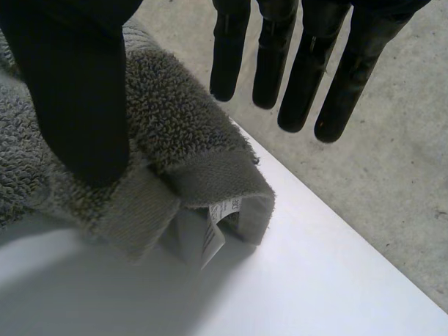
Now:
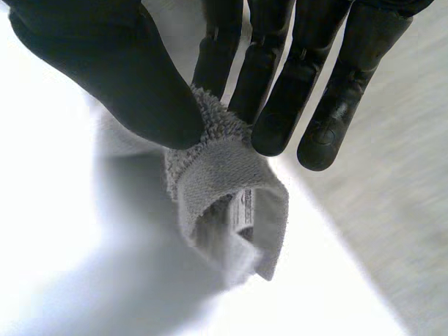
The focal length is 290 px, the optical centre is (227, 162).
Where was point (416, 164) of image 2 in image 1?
[407, 102]
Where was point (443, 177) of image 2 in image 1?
[443, 110]
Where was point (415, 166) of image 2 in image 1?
[405, 104]
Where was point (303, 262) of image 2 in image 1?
[313, 259]
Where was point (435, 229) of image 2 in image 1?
[446, 175]
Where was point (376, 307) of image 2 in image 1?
[404, 292]
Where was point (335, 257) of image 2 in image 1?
[341, 242]
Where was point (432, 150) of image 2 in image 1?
[422, 79]
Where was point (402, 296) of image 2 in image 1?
[424, 268]
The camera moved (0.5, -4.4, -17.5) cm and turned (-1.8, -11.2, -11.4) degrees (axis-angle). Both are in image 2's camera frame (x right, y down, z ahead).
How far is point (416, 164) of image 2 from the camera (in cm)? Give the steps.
Same point in image 1: (407, 102)
Lens distortion: small
With the camera's turn undone = (407, 102) rotated by (1.8, 11.2, 11.4) degrees = (510, 131)
Parallax in x = 510 - 416 = 94 px
Pixels from centre = 510 - 227 = 283 px
Depth = (focal length * move right - pixels from centre * move ahead) / parallax = (290 * 0.5 - 283 * (-17.5)) / 94 = (145 - (-4952.5)) / 94 = 5097.5 / 94 = 54.2 cm
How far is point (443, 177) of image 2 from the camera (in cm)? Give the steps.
Same point in image 1: (443, 110)
Lens distortion: small
With the camera's turn undone = (443, 110) rotated by (1.8, 11.2, 11.4) degrees = (558, 148)
Parallax in x = 558 - 443 = 115 px
Pixels from centre = 558 - 227 = 331 px
Depth = (focal length * move right - pixels from centre * move ahead) / parallax = (290 * 0.5 - 331 * (-17.5)) / 115 = (145 - (-5792.5)) / 115 = 5937.5 / 115 = 51.6 cm
